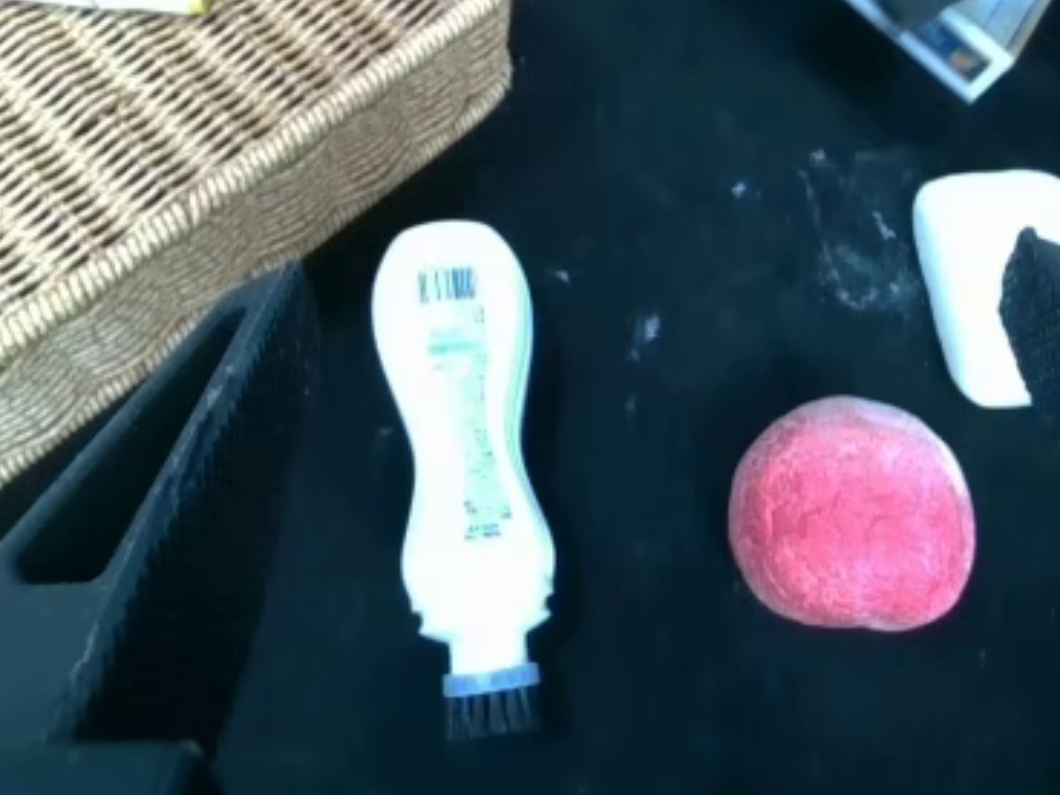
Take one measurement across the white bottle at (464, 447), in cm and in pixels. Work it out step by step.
Physical size: about 14.6 cm
Opposite edges: (444, 222), (491, 733)
Size in pixels = sqrt((491 - 444)^2 + (733 - 222)^2) = 513 px
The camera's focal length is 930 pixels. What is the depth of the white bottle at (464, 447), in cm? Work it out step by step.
Depth = focal length * physical size / size in pixels = 930 * 14.6 / 513 = 26.5 cm
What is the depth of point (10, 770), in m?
0.06
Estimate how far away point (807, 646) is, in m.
0.29
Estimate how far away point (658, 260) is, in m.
0.33
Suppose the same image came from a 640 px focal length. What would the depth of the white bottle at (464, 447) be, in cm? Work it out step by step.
Depth = focal length * physical size / size in pixels = 640 * 14.6 / 513 = 18.2 cm
